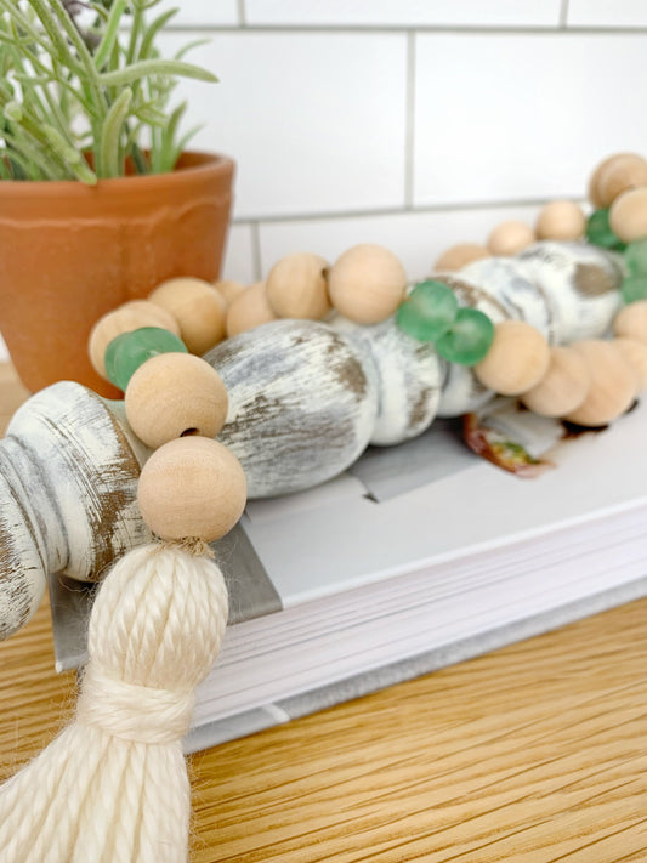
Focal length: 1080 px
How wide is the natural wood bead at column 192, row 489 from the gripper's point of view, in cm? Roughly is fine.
Just about 2 cm.
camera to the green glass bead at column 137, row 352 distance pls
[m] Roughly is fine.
About 0.22 m from the camera.
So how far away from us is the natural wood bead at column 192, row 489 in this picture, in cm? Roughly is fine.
Estimated at 18 cm.
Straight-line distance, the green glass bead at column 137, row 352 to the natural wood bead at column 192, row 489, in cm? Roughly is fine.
About 5 cm, straight-line.
